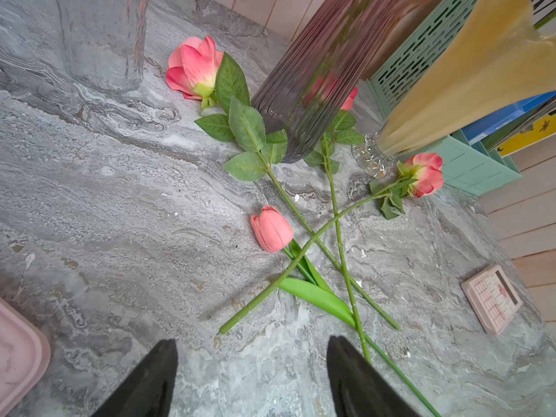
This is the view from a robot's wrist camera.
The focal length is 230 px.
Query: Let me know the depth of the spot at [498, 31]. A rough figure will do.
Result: About 28cm
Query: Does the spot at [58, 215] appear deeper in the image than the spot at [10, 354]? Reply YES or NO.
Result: YES
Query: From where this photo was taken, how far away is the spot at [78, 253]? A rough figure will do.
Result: About 16cm
